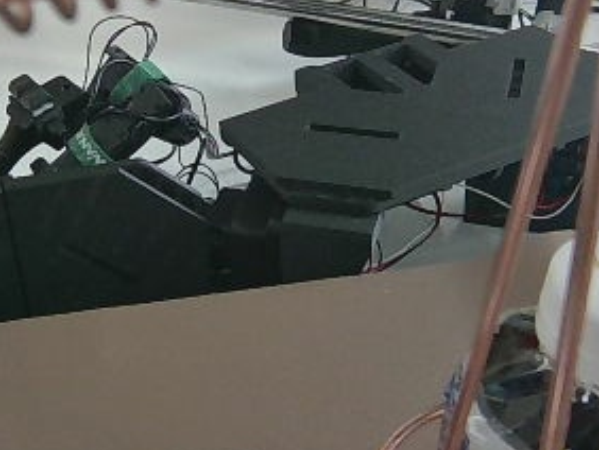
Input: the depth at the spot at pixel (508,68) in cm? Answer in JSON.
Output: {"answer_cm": 64.2}
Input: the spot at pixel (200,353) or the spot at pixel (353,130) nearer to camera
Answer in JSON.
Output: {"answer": "spot at pixel (200,353)"}
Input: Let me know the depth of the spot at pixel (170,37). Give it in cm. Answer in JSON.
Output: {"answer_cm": 92.3}
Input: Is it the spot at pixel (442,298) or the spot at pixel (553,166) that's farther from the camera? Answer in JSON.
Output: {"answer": "spot at pixel (553,166)"}
